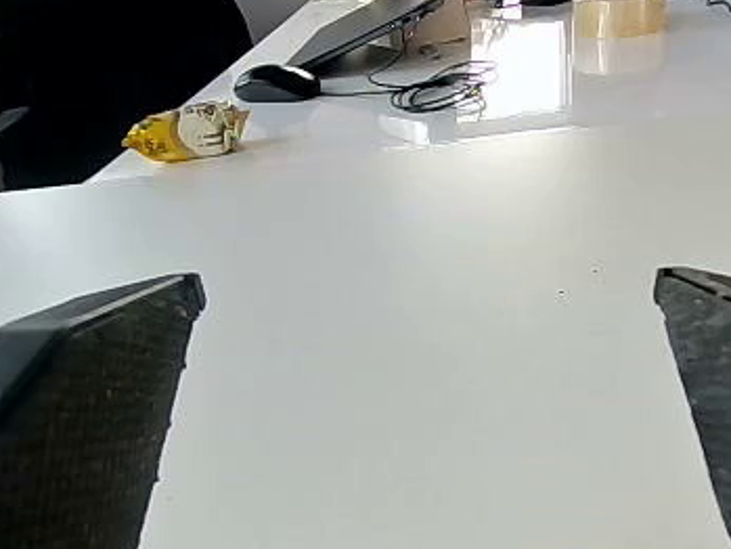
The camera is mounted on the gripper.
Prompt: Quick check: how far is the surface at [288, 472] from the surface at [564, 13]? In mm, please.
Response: About 830 mm, straight-line.

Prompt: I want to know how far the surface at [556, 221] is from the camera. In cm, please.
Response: Close to 37.8 cm.

